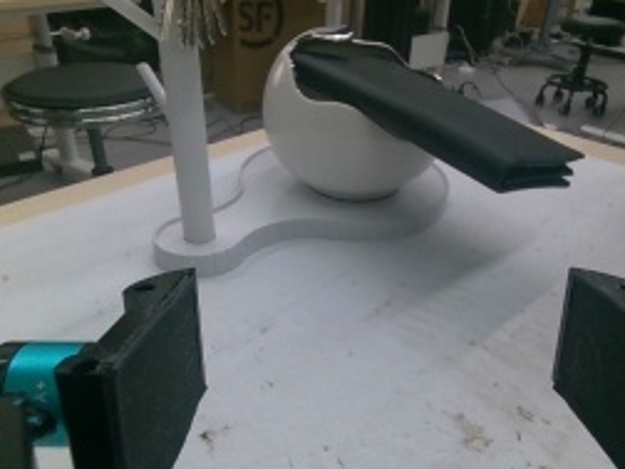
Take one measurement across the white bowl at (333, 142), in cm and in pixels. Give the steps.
Physical span ≈ 11.5 cm
Opposite edges: (275, 63), (384, 195)
Apparent span = √((384 − 275)² + (195 − 63)²) = 171 px
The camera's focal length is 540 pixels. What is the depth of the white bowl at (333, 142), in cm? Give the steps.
Depth = focal length × physical span ÷ apparent span = 540 × 11.5 ÷ 171 = 36.3 cm
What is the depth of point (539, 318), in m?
0.315
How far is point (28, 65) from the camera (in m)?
1.640
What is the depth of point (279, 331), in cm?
29.4
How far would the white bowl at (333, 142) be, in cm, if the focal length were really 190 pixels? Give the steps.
Depth = focal length × physical span ÷ apparent span = 190 × 11.5 ÷ 171 = 12.8 cm
